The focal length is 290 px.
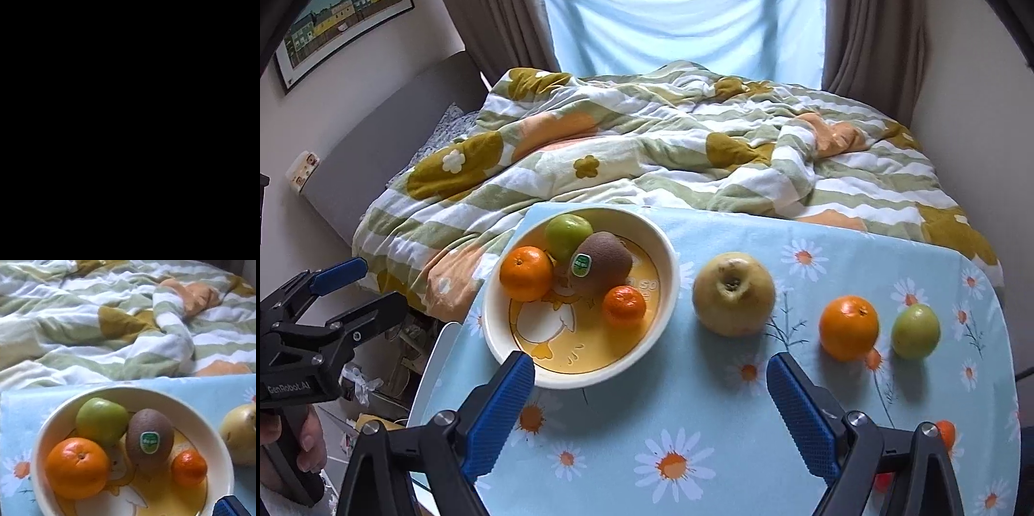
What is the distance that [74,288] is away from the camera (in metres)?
0.963

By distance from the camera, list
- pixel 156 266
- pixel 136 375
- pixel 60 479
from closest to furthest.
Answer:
pixel 60 479 < pixel 136 375 < pixel 156 266

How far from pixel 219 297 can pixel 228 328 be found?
0.594 feet

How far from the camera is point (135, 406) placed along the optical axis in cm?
34.1

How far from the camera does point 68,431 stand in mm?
301

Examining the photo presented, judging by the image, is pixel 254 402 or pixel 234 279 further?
pixel 234 279

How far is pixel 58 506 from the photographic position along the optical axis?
0.801 ft

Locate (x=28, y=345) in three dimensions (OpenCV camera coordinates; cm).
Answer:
(-23.5, -10.4, 66.5)

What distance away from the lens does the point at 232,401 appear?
40.0cm

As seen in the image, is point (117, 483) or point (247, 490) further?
point (247, 490)

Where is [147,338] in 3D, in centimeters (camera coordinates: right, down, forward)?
(4.6, -11.9, 68.2)

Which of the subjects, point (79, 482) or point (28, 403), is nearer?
point (79, 482)

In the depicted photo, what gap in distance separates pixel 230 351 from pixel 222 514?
2.498 feet

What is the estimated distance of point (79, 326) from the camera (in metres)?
0.727

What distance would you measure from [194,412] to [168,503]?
10.6cm

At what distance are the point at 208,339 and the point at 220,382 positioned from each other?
0.469 meters

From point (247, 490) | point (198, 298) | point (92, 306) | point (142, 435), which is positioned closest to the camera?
point (142, 435)

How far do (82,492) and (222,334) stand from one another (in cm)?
77.6

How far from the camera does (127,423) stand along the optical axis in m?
0.289

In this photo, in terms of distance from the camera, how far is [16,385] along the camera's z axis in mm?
593

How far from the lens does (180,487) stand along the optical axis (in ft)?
0.936

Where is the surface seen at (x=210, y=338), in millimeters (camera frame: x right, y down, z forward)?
(258, -156, 866)

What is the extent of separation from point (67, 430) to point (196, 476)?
14.1cm
